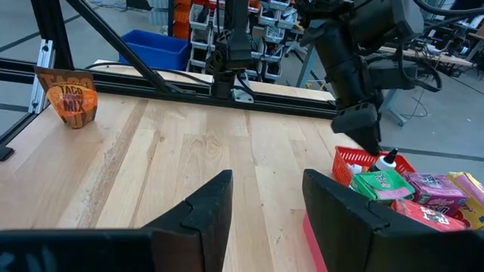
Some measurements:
Which way in the image would the taco mix packet at x=68, y=85 need to slide to cover the tiny bottle at x=386, y=163, left or right?
[A] left
[B] right

[B] right

Would the taco mix packet at x=68, y=85 mostly fit inside a crop of the image's left half?
[A] yes
[B] no

[A] yes

Moving sideways, through which edge could the tiny bottle at x=386, y=163 leave the frame only after the longer trip: right or left?
[A] left
[B] right

[A] left

